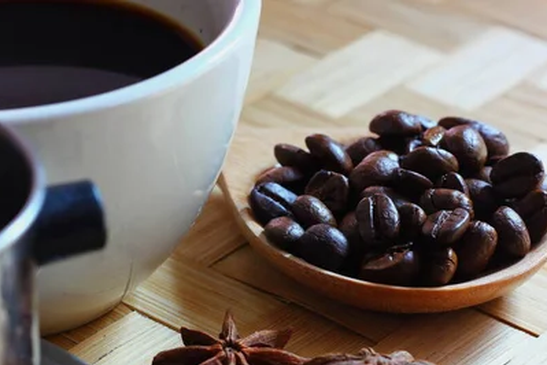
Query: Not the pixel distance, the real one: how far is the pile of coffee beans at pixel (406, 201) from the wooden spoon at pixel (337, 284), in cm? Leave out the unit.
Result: 2.6
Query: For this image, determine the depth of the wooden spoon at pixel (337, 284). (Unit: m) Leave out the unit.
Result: 0.363
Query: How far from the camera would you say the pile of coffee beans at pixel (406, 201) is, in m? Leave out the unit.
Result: 0.379
